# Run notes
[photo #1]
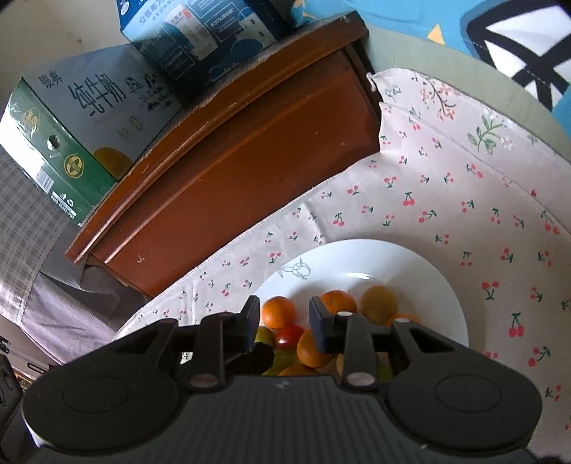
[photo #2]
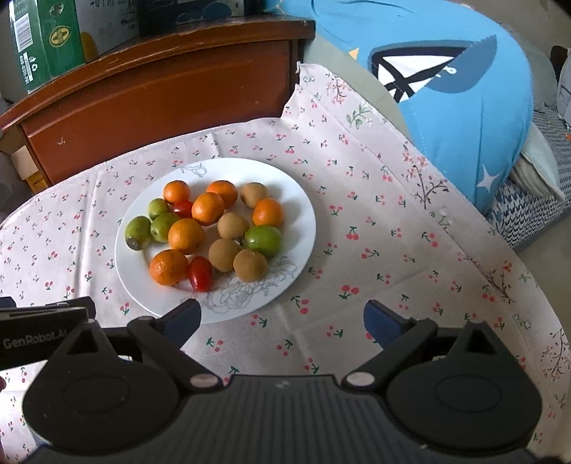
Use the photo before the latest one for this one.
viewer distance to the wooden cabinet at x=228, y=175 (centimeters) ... 29.4
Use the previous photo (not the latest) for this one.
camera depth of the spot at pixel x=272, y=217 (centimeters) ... 33.3
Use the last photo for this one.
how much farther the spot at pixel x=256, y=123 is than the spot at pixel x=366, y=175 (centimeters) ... 9.2
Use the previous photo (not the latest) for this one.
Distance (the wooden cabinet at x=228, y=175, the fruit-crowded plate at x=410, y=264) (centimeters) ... 21.4
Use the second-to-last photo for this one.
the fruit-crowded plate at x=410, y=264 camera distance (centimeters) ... 18.5
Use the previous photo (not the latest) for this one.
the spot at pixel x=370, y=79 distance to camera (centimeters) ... 22.6
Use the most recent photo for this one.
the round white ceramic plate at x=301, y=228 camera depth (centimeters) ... 24.8
